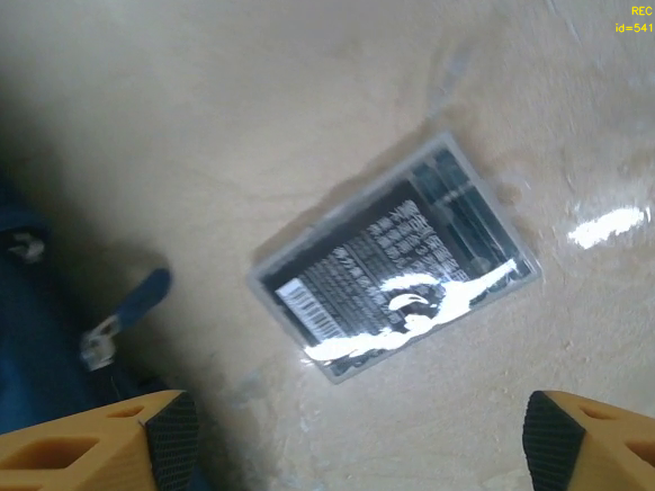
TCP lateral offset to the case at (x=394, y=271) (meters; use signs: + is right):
0.011
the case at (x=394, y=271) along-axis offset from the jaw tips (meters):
0.069
